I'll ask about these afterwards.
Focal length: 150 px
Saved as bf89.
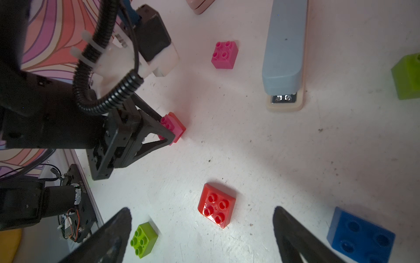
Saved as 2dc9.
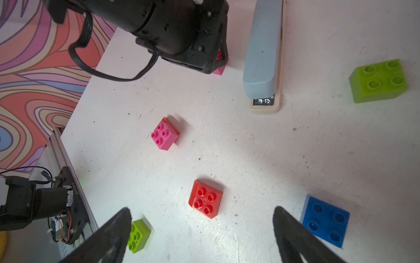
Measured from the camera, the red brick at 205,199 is 8 in away.
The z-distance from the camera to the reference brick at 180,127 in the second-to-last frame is 10 in.
